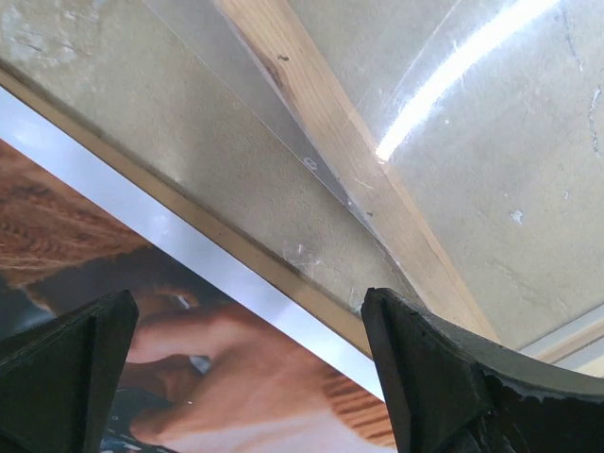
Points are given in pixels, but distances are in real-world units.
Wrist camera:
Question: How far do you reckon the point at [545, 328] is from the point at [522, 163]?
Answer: Just about 9.7 centimeters.

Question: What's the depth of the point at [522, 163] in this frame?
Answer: The point at [522, 163] sits about 17.7 centimeters away.

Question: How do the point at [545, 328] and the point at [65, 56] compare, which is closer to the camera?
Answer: The nearer one is the point at [65, 56].

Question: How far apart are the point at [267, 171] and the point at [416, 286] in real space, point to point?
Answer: Best guess: 7.8 centimeters.

